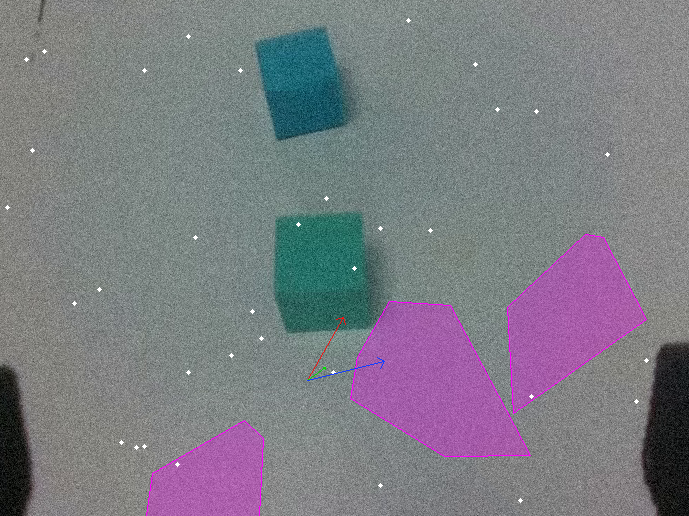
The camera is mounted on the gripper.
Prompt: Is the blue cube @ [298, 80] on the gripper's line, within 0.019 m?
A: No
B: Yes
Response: A

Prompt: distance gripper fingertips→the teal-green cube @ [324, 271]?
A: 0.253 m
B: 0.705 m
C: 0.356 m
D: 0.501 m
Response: A

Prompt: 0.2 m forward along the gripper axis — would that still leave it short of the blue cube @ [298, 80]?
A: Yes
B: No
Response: A

